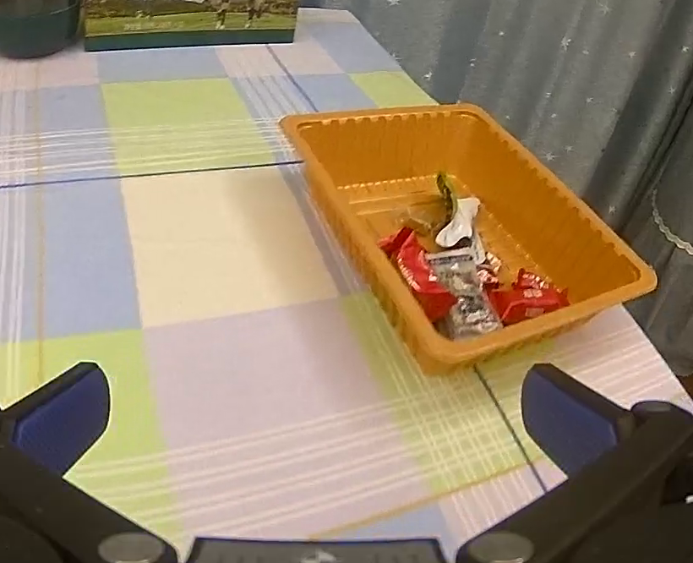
| farther one between the spot at pixel (291, 2) and the spot at pixel (92, 188) | The spot at pixel (291, 2) |
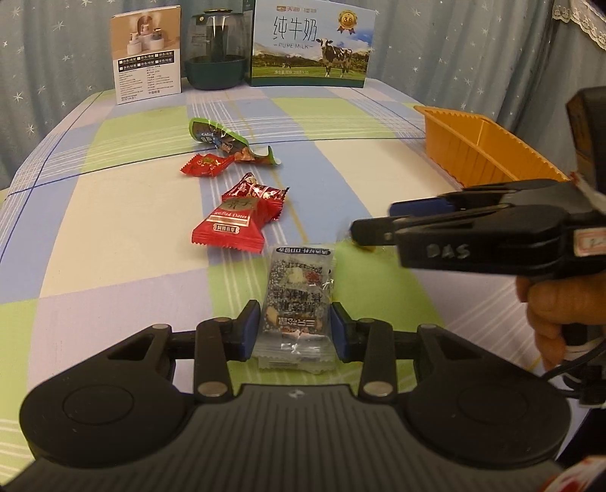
| farther one between the spot at pixel (505, 305) and the spot at pixel (173, 13) | The spot at pixel (173, 13) |
